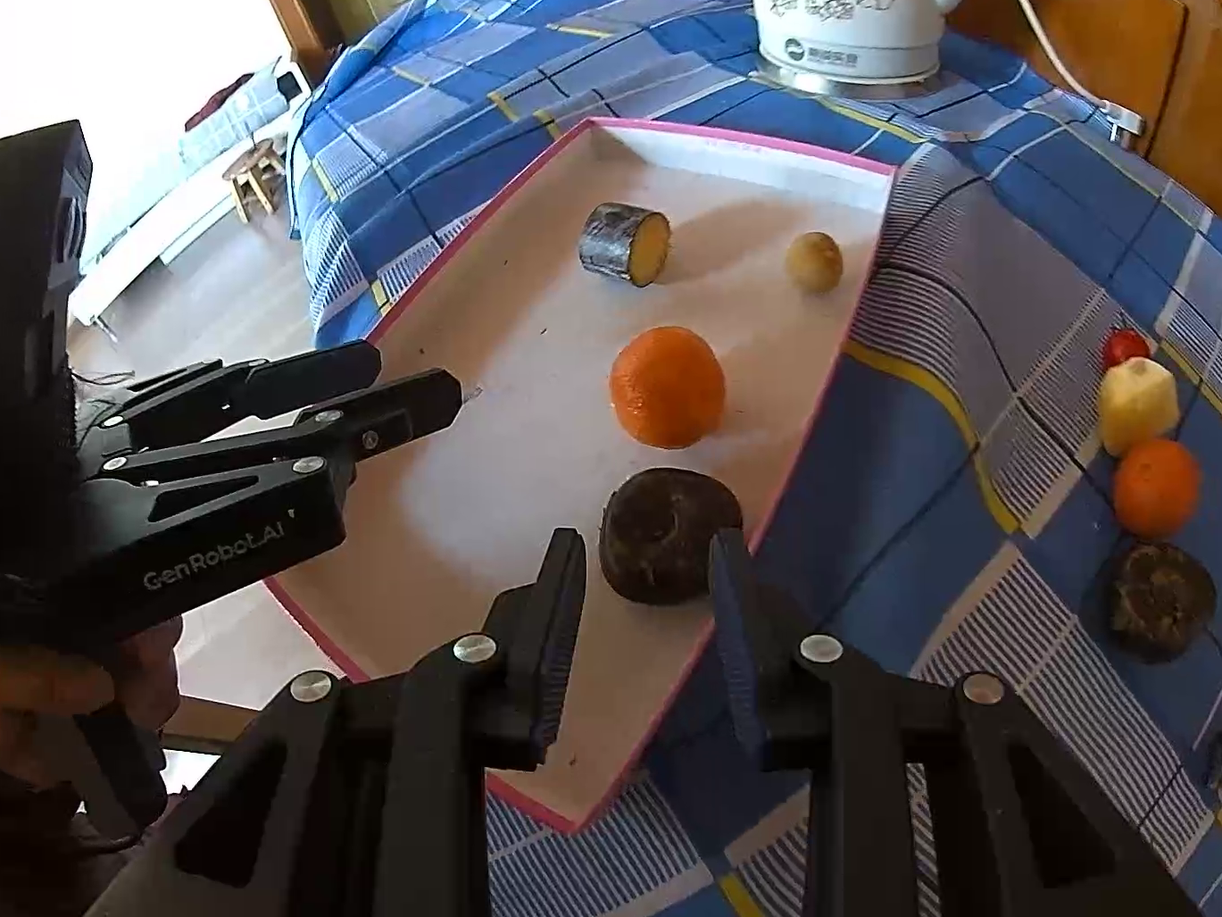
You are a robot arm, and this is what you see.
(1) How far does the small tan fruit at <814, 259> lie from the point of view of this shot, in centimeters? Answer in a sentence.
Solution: The distance between the lens and the small tan fruit at <814, 259> is 21.8 cm.
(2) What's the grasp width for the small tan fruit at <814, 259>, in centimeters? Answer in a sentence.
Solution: Side to side, the width of the small tan fruit at <814, 259> is about 2.6 cm.
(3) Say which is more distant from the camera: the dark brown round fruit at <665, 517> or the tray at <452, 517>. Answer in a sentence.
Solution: Comparing how far the dark brown round fruit at <665, 517> and the tray at <452, 517> are from the camera, the farther is the tray.
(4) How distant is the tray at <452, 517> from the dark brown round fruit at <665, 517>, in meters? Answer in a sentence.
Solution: The vector from the dark brown round fruit at <665, 517> to the tray at <452, 517> has a length of 0.093 m.
